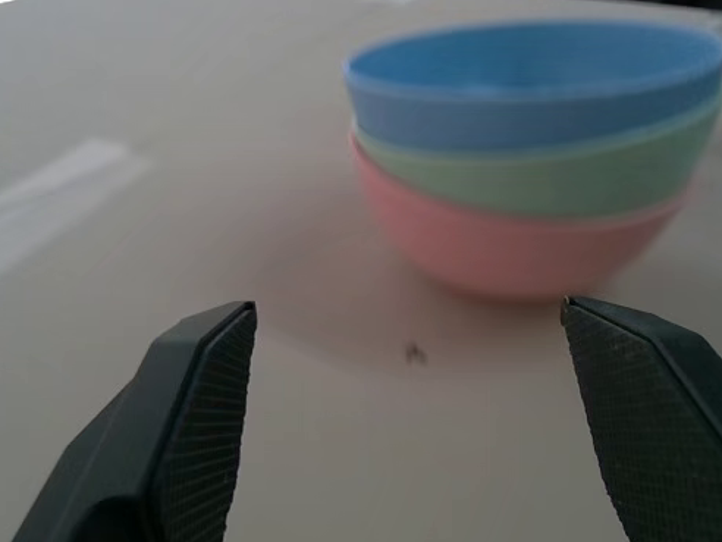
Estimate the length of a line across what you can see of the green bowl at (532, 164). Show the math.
Real span ≈ 10.6 cm
Opposite edges: (396, 177), (702, 150)
Span in the image = sqrt((702 - 396)^2 + (177 - 150)^2) = 307 px
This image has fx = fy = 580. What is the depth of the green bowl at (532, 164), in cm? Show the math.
Depth = focal length * real span / span in the image = 580 * 10.6 / 307 = 20.0 cm
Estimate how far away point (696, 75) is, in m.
0.18
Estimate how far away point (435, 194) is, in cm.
20.5
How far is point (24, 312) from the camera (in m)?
0.24
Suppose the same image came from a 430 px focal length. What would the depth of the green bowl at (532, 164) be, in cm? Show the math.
Depth = focal length * real span / span in the image = 430 * 10.6 / 307 = 14.8 cm
